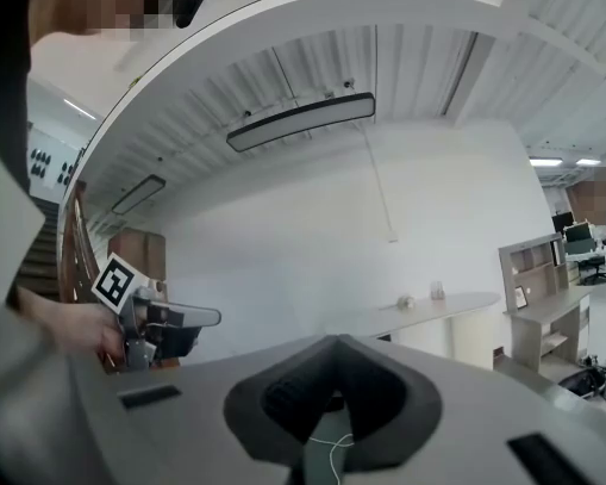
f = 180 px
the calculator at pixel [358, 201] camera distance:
Calculator not found.
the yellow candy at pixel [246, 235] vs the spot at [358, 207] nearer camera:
No yellow candy visible.
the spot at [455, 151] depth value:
1.4 m.
